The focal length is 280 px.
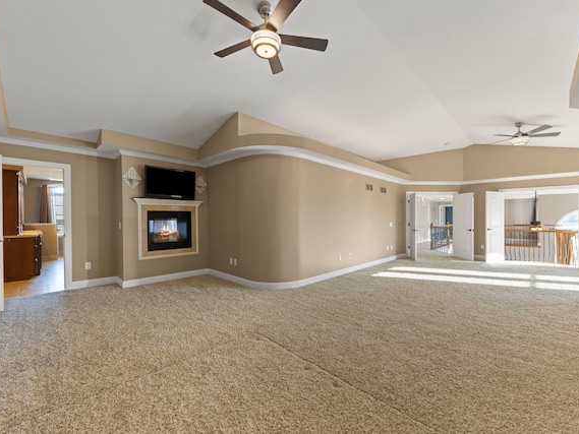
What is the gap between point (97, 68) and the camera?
11.9 feet

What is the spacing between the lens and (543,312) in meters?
3.56

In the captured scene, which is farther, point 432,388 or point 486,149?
point 486,149

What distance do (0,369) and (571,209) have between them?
18.2 meters

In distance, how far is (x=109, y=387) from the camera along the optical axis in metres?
2.16

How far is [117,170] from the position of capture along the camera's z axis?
17.6 ft

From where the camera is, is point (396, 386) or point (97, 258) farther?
point (97, 258)

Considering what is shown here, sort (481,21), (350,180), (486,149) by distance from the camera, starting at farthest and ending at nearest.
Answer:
1. (486,149)
2. (350,180)
3. (481,21)

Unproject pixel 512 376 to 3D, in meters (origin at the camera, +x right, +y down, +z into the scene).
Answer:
(1.81, 1.29, 2.15)

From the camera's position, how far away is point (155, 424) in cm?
176

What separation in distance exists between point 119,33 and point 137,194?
290 cm

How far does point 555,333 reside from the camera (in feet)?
9.58

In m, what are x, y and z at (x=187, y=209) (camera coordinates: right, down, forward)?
(-2.17, -0.15, 6.02)

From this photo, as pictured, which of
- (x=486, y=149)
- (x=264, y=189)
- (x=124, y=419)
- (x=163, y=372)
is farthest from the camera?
(x=486, y=149)

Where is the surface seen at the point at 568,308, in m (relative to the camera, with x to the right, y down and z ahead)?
(3.92, 1.29, 3.70)

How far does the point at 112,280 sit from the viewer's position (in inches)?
217

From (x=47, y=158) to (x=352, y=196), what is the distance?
5888 millimetres

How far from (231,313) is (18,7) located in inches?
155

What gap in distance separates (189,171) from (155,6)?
331 centimetres

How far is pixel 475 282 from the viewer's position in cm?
530

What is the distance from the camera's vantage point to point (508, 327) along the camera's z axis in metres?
3.10

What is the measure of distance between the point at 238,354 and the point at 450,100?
5.44m

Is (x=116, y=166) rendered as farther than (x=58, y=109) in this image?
Yes
